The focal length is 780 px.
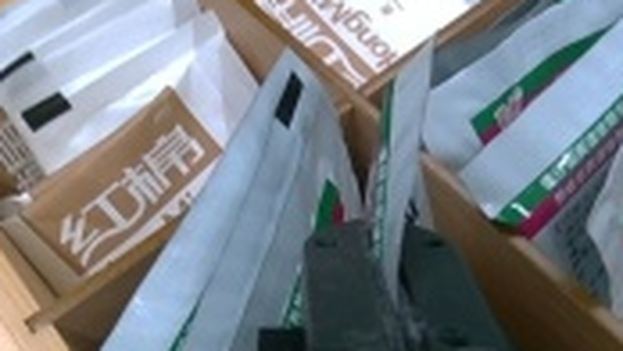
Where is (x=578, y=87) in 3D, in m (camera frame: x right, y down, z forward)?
(0.045, -0.015, 0.133)

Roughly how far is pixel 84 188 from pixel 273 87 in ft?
0.20

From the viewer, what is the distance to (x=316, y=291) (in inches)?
3.48

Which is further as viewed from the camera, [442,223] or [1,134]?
[1,134]

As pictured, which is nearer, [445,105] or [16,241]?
[445,105]

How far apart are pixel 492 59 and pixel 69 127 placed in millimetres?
93

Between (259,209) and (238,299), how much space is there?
0.01m

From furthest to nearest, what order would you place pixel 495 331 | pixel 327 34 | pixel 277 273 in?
pixel 327 34
pixel 277 273
pixel 495 331

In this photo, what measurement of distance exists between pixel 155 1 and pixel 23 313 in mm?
82

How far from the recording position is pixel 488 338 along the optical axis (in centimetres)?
7.7

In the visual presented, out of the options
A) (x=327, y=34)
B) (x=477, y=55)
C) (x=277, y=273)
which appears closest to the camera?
(x=277, y=273)

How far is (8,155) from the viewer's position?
0.575 feet

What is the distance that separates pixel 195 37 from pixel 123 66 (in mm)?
17

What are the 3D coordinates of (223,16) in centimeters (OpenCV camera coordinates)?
(-1.9, -3.5, 17.5)

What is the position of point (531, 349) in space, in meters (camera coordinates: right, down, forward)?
(0.039, 0.031, 0.136)

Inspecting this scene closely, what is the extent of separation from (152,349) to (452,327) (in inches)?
2.00

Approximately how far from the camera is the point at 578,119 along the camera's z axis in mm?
132

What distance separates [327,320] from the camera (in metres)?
0.08

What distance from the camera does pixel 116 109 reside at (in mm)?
177

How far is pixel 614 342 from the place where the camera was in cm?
11.9

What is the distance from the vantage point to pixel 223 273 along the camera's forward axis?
11.6 cm

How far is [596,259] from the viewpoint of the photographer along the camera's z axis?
0.13 m

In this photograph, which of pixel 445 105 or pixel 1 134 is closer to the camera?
pixel 445 105
